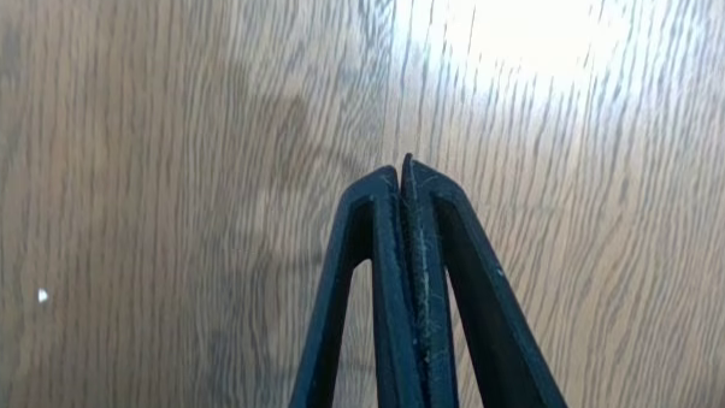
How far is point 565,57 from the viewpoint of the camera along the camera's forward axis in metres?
0.49

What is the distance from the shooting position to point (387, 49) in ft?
1.60

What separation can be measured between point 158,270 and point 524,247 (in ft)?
0.81

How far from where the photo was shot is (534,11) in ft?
1.59

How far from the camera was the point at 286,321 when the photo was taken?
0.53 metres

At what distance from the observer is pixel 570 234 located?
0.51 metres

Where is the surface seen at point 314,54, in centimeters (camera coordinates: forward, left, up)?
(48.8, 3.1, 9.5)

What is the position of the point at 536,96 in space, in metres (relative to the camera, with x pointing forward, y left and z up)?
(0.495, -0.109, 0.069)

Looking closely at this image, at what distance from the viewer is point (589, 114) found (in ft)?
1.63

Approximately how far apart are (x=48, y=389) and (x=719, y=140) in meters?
0.48

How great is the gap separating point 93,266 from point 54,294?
35mm

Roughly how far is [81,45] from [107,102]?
39mm

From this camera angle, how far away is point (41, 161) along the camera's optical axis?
502 mm

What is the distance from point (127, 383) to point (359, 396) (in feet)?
0.54

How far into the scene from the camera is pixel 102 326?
528 mm

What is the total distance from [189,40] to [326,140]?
10.6cm

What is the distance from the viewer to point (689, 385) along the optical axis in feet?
1.75

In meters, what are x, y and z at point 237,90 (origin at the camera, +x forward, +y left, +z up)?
(0.492, 0.081, 0.073)
